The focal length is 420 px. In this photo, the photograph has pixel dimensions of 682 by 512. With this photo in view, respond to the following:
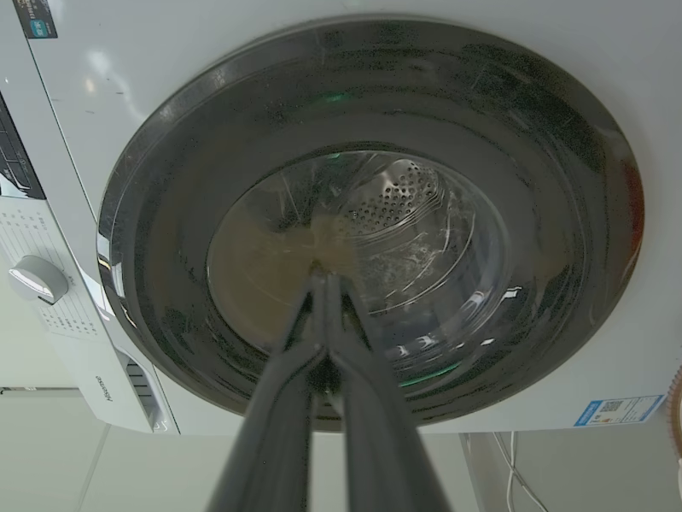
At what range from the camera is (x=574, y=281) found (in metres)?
0.40

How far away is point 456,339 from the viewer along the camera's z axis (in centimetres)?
49.6

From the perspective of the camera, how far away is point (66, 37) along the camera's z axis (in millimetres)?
292

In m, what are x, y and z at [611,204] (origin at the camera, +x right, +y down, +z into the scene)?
(0.218, -0.042, 0.347)

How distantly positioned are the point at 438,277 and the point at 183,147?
0.31 metres

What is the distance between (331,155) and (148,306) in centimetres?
22.6

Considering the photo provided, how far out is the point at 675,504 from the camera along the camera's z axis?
2.079ft

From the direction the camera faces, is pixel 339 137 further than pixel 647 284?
No

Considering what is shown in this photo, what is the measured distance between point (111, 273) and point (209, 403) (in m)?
0.26

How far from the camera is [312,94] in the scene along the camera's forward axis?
28.1 cm

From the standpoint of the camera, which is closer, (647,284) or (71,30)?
(71,30)

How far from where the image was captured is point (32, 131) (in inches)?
13.25

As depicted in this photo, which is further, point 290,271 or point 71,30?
point 290,271

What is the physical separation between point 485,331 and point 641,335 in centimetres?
20.7

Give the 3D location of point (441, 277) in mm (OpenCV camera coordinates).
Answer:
(113, 24, 483)

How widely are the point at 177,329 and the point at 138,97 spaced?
0.23 meters

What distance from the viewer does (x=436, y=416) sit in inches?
21.28

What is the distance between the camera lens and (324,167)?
0.37 metres

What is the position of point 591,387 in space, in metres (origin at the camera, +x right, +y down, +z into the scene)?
(0.339, 0.178, 0.576)

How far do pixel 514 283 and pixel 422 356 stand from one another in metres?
0.15

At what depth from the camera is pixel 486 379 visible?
50.2 centimetres
